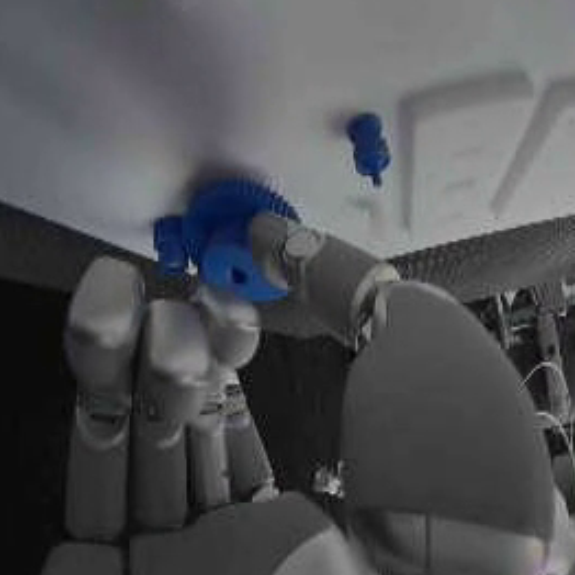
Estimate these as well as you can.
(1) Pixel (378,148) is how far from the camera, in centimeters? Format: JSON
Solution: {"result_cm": 10.2}
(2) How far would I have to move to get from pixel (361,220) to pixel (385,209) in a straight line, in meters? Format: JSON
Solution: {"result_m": 0.017}
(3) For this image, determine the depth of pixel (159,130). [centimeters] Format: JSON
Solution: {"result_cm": 9.5}
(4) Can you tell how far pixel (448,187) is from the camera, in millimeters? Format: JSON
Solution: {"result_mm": 142}
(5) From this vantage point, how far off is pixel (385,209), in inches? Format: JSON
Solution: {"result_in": 6.9}
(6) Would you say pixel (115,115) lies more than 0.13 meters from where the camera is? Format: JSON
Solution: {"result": false}
